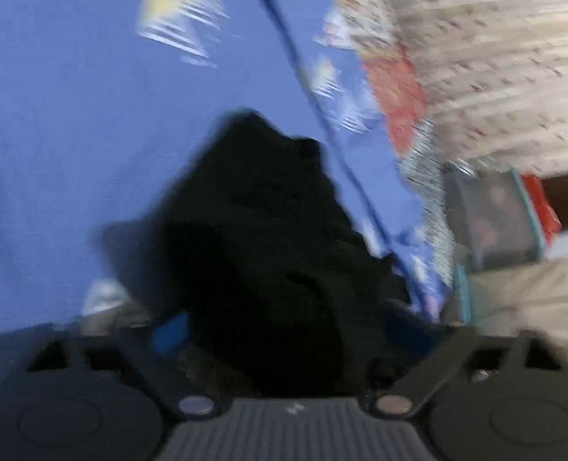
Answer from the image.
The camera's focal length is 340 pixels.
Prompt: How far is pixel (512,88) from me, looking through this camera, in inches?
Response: 43.4 in

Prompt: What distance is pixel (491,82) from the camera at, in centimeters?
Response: 112.4 cm

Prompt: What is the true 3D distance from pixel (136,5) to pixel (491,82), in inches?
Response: 57.2 in

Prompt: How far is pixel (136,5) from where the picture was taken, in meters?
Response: 0.162 m

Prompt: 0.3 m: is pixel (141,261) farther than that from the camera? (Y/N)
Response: N

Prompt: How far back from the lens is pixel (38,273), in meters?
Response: 0.102 m

